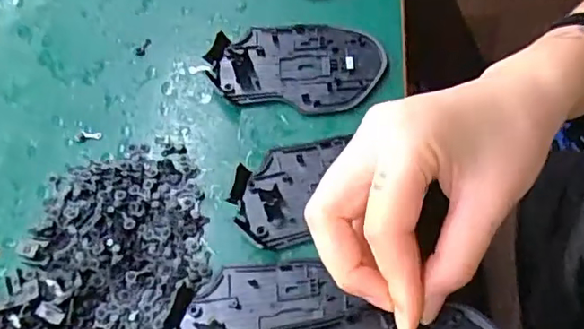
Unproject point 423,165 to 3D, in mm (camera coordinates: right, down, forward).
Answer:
(51, 0, 212)

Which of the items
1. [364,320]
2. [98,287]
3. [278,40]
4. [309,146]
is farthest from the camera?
[278,40]

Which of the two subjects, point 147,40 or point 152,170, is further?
point 147,40

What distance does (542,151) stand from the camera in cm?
23.6

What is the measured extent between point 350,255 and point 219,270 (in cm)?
12.3

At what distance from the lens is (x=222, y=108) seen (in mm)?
387

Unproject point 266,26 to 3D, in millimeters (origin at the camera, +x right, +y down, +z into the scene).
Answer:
(-15, -99, 415)

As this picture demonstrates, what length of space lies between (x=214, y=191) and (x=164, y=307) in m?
0.072

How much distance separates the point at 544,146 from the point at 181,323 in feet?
0.679

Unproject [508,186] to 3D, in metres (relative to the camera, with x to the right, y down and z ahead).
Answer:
(0.090, 0.009, 0.225)

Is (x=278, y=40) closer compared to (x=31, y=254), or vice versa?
(x=31, y=254)

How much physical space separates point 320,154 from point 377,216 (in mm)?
147

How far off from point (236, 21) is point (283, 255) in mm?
184

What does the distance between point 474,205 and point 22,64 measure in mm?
329

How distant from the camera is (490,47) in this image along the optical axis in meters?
0.680

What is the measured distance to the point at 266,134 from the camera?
0.376 meters

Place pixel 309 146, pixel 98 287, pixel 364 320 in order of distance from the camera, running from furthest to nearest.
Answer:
pixel 309 146 > pixel 98 287 > pixel 364 320

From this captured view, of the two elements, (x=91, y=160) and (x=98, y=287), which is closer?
(x=98, y=287)

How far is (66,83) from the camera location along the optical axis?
40.9 centimetres

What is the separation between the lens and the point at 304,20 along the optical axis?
0.417 meters

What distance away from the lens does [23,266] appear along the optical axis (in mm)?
344

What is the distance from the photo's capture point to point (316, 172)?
0.356 m

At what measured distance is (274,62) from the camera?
40.0 centimetres
